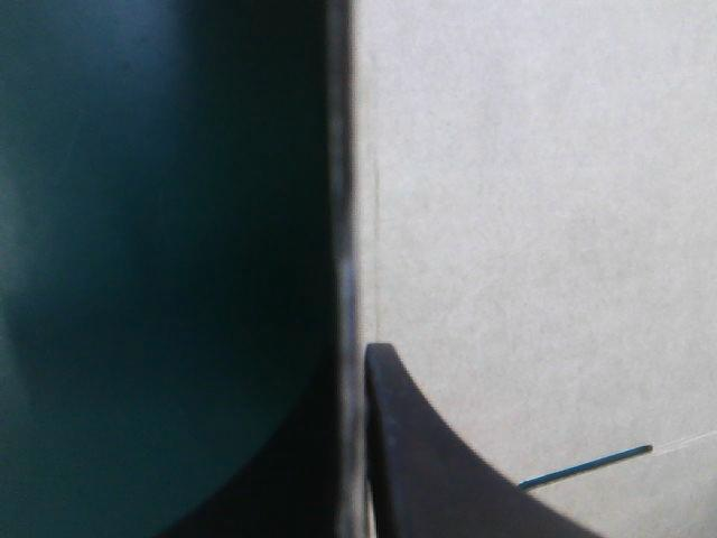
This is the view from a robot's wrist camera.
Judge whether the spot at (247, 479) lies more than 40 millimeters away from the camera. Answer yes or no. yes
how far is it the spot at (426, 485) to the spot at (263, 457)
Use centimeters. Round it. 2 centimeters
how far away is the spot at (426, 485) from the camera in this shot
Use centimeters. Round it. 7 centimeters
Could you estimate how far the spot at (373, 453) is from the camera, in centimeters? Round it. 10 centimeters
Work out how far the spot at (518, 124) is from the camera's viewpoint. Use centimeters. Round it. 16 centimeters
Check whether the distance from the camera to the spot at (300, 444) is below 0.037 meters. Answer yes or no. no
